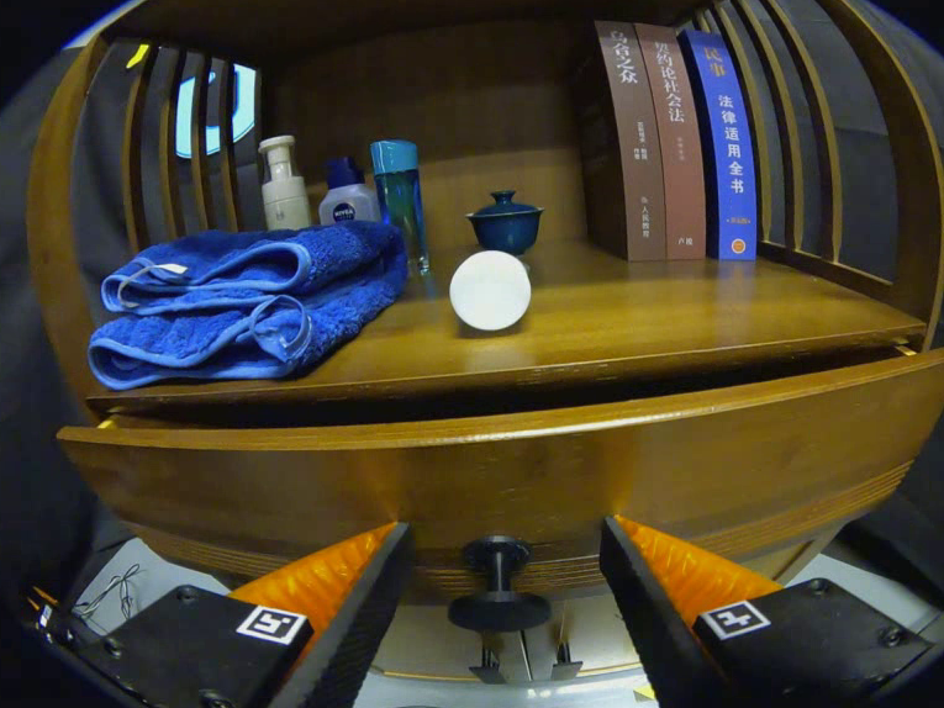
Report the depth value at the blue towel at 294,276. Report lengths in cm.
16cm

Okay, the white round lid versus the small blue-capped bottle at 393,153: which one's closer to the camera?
the white round lid

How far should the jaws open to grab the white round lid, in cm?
3cm

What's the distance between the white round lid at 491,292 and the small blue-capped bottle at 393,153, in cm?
22cm

